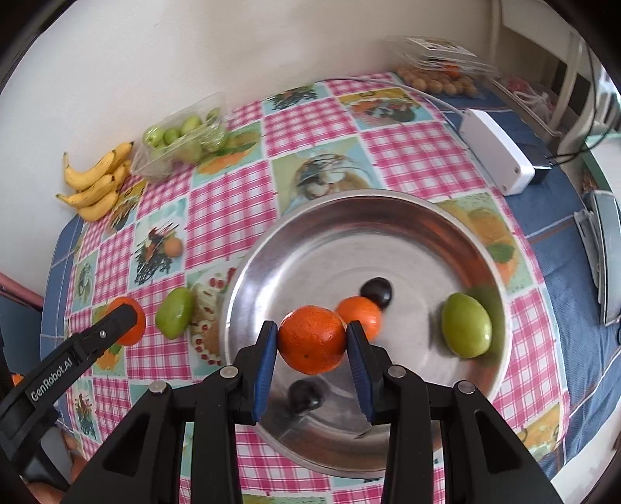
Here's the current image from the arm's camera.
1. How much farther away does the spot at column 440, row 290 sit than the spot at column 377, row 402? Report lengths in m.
Roughly 0.120m.
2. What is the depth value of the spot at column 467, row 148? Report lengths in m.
That's 0.230m.
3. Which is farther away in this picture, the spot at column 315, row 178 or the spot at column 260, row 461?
The spot at column 315, row 178 lies farther out.
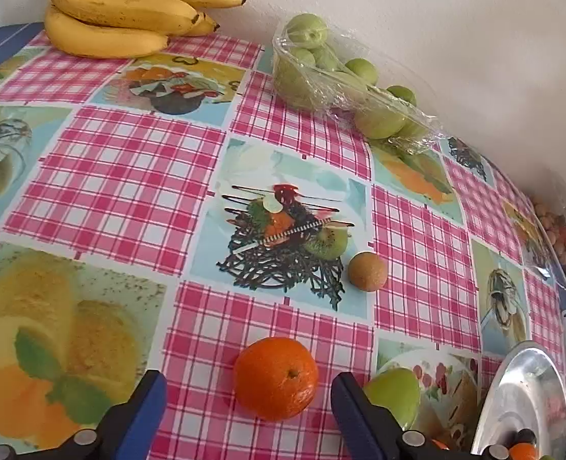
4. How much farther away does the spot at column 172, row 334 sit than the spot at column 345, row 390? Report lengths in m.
Roughly 0.050m.
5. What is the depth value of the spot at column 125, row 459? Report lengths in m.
That's 0.054m.
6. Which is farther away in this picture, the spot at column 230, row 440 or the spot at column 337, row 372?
The spot at column 337, row 372 lies farther out.
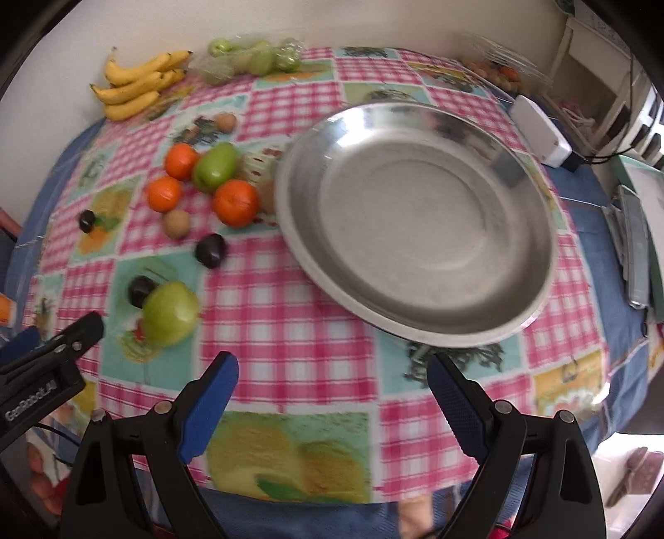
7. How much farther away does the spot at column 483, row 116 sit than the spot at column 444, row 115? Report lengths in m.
Roughly 0.051m.
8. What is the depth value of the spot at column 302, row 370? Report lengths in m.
That's 0.158m.
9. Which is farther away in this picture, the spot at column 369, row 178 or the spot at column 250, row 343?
The spot at column 369, row 178 lies farther out.
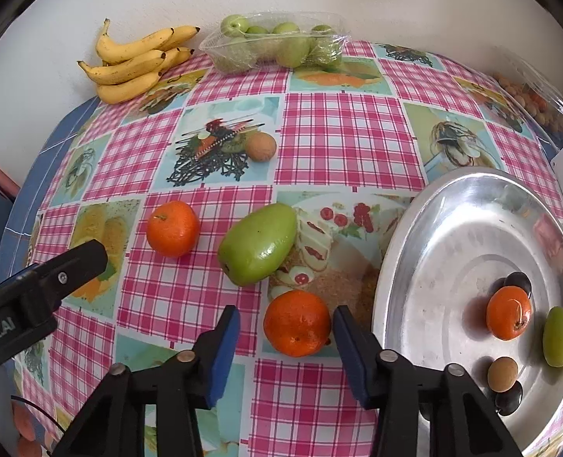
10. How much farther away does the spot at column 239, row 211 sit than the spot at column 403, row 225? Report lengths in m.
Roughly 0.057m.
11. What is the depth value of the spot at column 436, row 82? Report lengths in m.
That's 0.229m.
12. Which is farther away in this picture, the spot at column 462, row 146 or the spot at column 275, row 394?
The spot at column 462, row 146 lies farther out.
